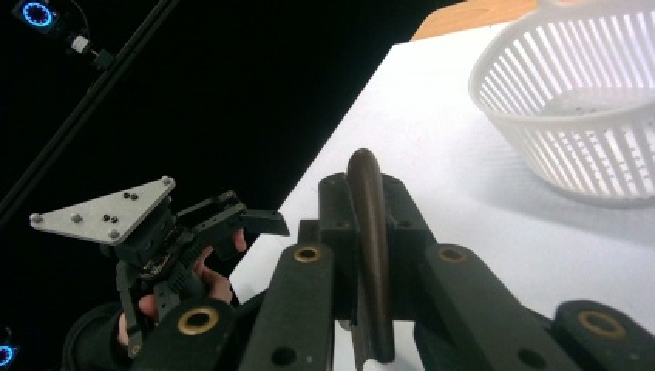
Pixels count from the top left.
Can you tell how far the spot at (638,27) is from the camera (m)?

0.202 m, roughly.

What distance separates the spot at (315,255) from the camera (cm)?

7.1 cm from the camera.

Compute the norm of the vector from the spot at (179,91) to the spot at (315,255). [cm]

My estimate is 108.9 cm.

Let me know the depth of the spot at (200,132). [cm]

107.3 cm.

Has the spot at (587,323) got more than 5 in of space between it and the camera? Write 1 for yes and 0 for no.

0

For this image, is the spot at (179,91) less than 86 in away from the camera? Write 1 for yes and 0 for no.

1

